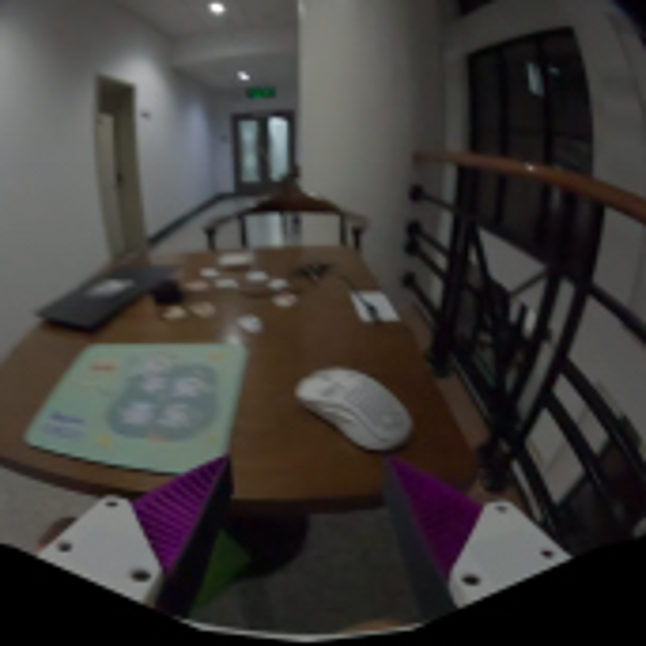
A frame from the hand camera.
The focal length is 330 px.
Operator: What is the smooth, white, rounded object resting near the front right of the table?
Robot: It is a computer mouse.
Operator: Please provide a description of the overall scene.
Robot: Two gripper fingers with purple ridged pads face a brown wooden table that holds a mat, a computer mouse and several small flat items. A chair stands at the far side of the table, and a corridor with white walls leads to a double door. A dark metal railing with a wooden handrail runs along the right.
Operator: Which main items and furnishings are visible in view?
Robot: Table, mat, mouse, chair, railing, doors
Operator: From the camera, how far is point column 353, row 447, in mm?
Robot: Around 240 mm
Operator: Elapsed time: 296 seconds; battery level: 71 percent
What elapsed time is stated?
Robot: 296 seconds
